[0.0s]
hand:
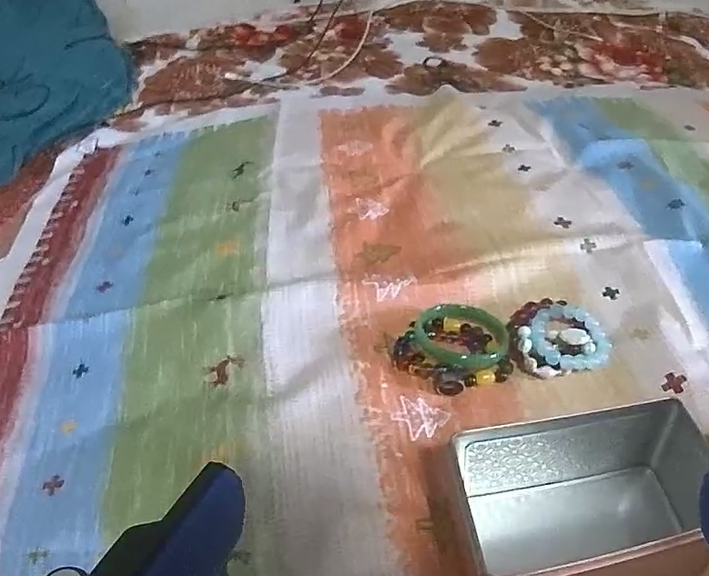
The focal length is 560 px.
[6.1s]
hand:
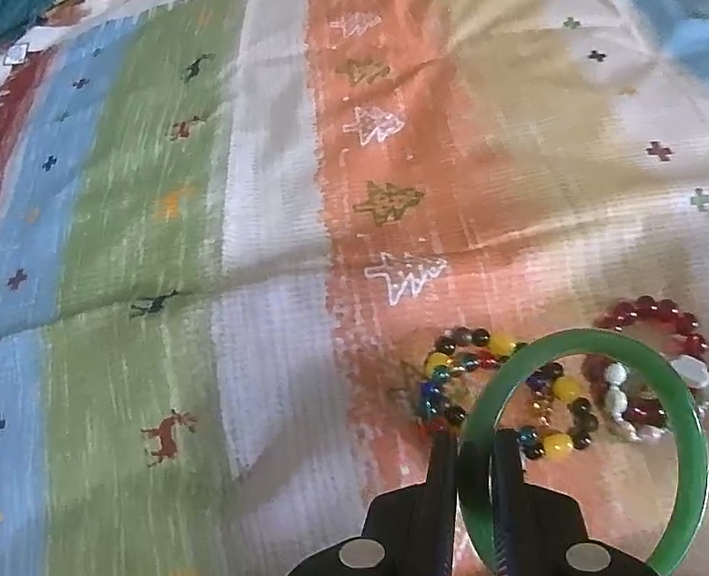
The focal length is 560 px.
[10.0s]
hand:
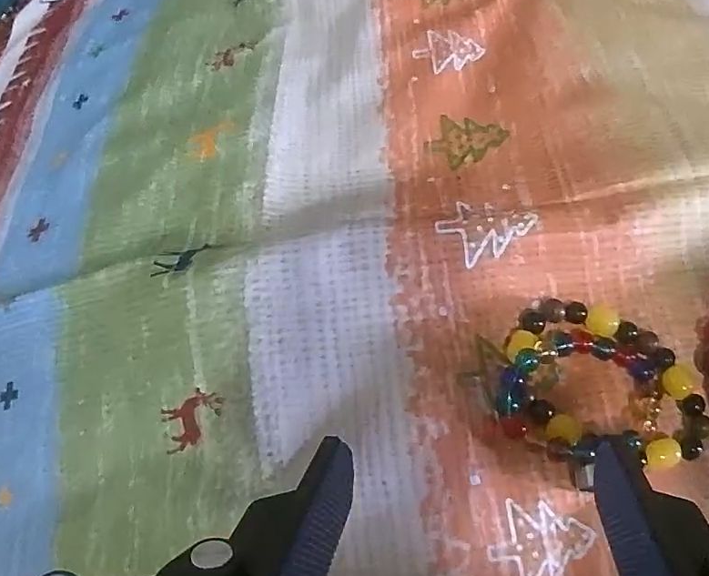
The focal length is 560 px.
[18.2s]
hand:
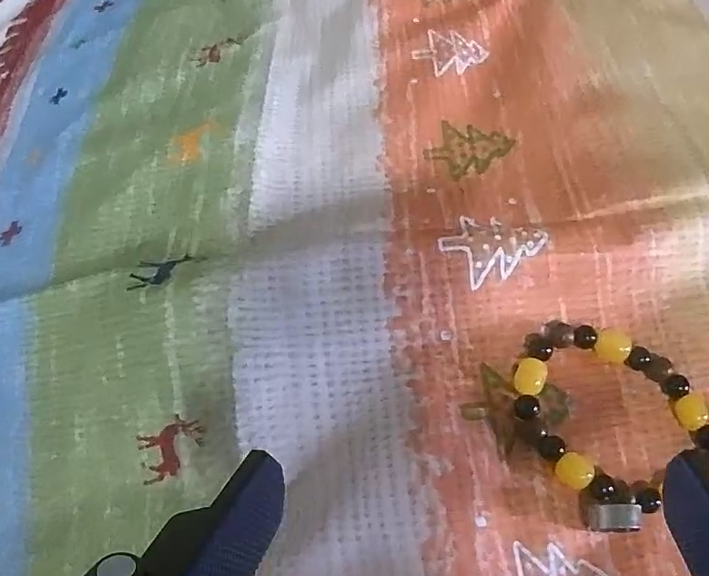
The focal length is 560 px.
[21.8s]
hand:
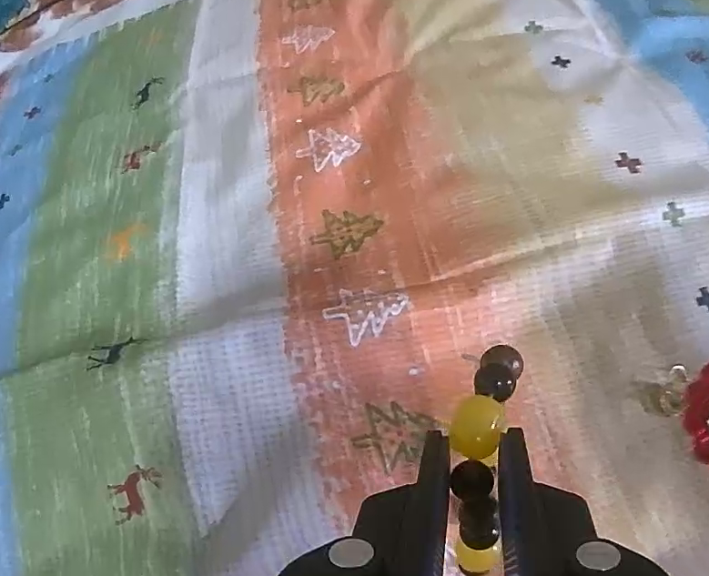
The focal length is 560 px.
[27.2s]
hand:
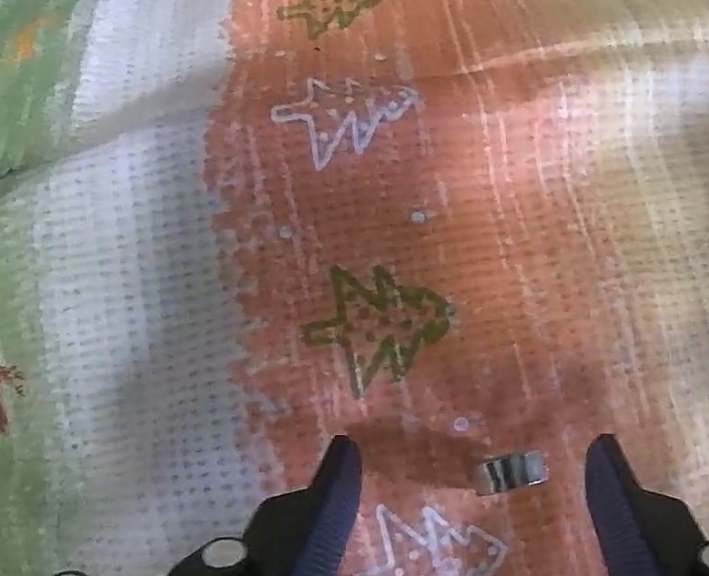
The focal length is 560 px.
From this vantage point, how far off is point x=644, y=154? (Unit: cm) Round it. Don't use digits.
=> sixteen centimetres
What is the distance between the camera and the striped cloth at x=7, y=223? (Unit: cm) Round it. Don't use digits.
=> seventeen centimetres
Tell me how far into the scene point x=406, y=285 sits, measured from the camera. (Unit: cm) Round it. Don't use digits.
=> sixteen centimetres
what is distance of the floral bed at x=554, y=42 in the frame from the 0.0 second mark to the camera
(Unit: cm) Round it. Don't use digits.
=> ninety-five centimetres
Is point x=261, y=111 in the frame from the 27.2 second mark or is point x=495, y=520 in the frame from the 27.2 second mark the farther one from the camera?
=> point x=261, y=111 in the frame from the 27.2 second mark
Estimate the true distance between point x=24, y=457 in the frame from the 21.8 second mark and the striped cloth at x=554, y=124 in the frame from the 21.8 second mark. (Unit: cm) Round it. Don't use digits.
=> forty centimetres
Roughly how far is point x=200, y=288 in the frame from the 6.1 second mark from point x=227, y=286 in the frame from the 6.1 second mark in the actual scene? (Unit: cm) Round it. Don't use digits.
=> two centimetres
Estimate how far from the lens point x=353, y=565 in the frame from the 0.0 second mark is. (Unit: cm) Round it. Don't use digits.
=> twenty-nine centimetres
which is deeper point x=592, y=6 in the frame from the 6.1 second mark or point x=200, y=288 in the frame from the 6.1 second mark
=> point x=592, y=6 in the frame from the 6.1 second mark
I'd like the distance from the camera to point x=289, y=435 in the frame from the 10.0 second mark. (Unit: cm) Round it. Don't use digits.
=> twenty-two centimetres
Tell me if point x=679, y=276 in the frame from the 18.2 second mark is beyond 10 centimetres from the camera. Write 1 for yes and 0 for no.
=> 1
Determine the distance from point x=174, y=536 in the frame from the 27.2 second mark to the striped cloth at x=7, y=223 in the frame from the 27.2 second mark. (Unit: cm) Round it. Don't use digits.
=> twelve centimetres
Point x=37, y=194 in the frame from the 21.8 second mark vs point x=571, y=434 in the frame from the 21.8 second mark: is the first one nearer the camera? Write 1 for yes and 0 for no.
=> 0
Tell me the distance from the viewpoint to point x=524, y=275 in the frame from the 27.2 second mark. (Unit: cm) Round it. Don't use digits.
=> sixteen centimetres
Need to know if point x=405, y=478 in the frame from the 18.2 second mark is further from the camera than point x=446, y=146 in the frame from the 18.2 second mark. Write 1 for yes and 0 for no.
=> 0
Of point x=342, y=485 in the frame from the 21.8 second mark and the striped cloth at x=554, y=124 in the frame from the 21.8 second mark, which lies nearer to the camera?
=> point x=342, y=485 in the frame from the 21.8 second mark
